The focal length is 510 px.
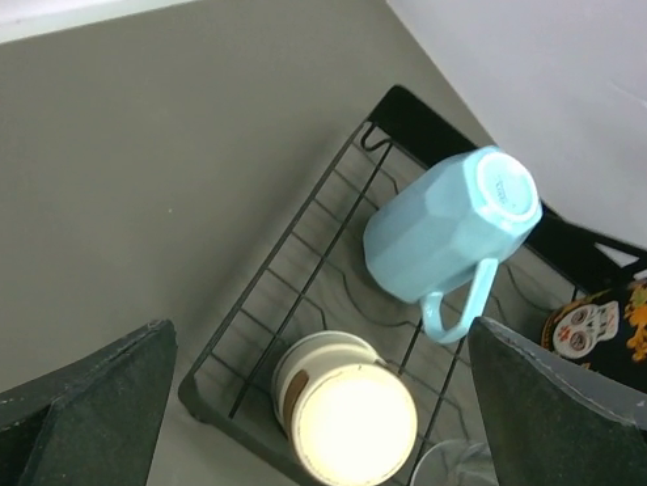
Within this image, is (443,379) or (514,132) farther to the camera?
(514,132)

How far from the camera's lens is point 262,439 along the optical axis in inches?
12.48

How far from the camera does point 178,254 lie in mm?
355

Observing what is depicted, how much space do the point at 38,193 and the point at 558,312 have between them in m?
0.405

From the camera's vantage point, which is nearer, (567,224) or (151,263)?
(151,263)

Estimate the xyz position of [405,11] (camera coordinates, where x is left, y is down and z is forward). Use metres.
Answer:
(-0.098, -0.278, 0.626)

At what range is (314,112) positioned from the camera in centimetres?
46.0

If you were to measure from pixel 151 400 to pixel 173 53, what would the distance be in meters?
0.364

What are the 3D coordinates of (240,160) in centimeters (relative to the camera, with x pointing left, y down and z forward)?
(6.6, -6.5, 40.7)

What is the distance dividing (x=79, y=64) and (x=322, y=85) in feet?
0.672

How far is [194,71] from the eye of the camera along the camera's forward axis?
424mm

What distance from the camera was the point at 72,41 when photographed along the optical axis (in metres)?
0.391

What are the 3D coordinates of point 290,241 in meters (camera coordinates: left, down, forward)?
(0.024, -0.001, 0.373)

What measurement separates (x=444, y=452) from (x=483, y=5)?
0.459 m

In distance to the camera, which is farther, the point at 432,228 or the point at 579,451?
the point at 432,228

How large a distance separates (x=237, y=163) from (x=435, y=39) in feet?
1.114

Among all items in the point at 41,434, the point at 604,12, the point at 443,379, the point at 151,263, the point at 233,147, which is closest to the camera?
the point at 41,434

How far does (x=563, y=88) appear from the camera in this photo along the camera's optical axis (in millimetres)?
535

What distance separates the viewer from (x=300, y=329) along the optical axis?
0.351 metres

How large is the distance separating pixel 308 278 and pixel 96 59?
9.19 inches

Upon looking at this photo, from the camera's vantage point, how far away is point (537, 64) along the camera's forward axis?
0.545m

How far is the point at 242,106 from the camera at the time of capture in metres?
0.430

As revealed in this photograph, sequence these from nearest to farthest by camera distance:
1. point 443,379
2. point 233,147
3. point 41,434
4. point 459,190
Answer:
point 41,434, point 459,190, point 443,379, point 233,147
